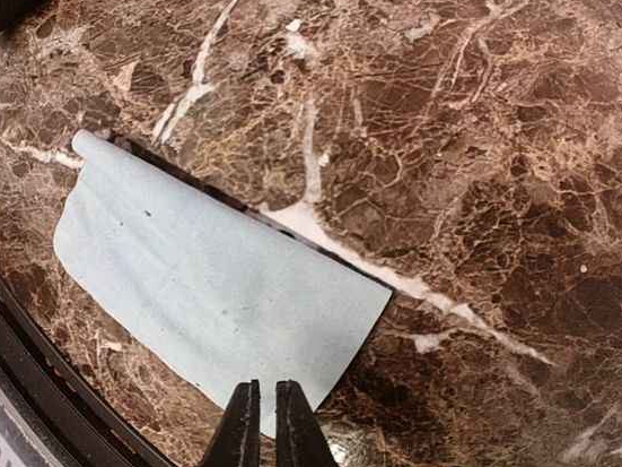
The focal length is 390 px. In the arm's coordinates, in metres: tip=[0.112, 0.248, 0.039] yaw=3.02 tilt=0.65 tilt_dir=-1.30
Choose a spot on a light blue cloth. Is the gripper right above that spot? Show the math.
Light blue cloth: pixel (233, 301)
Spot straight below the gripper: (292, 368)
Offset right in the image: about -0.021 m
Offset up in the image: about 0.023 m
Image right, in the arm's axes = (cos(yaw), sin(yaw)) = (cos(3.02), sin(3.02)) = (-0.993, 0.121)
Image up, in the arm's axes = (-sin(yaw), cos(yaw)) = (-0.121, -0.993)
Move = offset right * image right + offset up * image up = -0.021 * (-0.993, 0.121) + 0.023 * (-0.121, -0.993) = (0.018, -0.025) m
New position = tip + move = (0.112, 0.248) + (0.018, -0.025) = (0.130, 0.223) m
Length of the move = sqrt(0.018^2 + (-0.025)^2) = 0.031 m
Lined up (within 0.02 m)? 0.031 >= 0.02, so no
